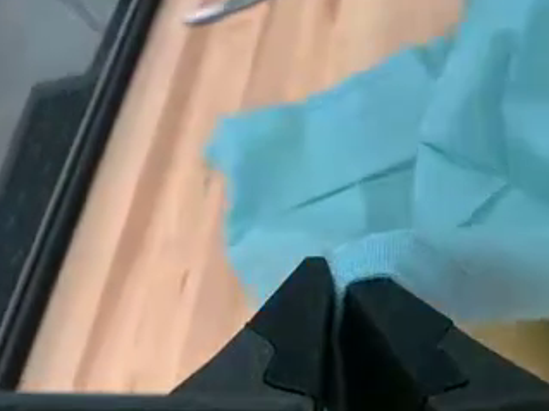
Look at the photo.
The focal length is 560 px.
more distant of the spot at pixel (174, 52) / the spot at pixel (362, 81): The spot at pixel (174, 52).
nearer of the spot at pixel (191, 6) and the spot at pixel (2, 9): The spot at pixel (191, 6).
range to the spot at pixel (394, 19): 49 cm.
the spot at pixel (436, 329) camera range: 7 cm.
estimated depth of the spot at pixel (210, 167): 49 cm.
